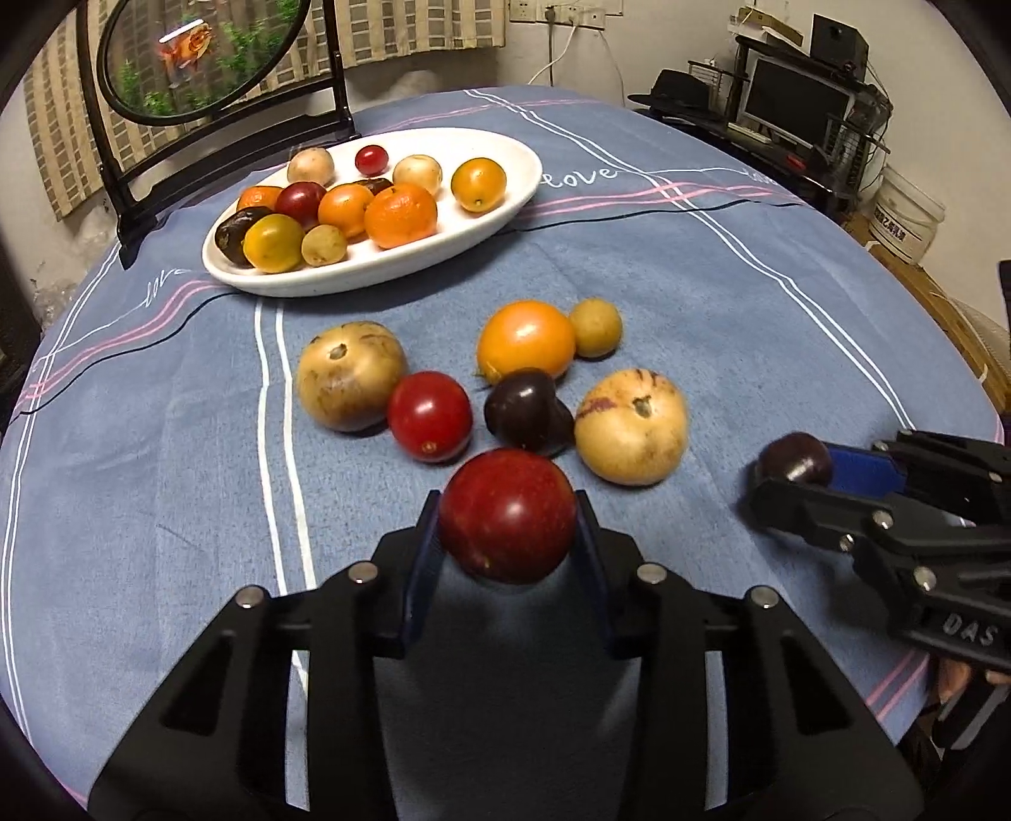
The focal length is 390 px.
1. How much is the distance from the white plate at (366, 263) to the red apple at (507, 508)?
Somewhere around 0.131 meters.
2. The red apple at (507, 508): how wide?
0.037 meters, roughly.
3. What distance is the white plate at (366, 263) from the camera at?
I'd say 0.163 meters.
